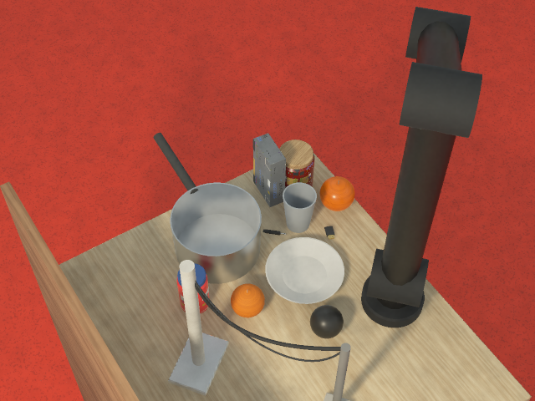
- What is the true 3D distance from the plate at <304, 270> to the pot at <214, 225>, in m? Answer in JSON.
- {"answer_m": 0.24}
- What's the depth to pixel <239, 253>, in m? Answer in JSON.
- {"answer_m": 1.82}
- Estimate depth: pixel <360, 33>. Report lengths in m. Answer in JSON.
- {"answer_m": 3.72}
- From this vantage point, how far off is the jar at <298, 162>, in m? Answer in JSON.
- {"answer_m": 1.95}
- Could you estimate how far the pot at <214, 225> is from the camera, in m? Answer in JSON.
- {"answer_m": 1.98}
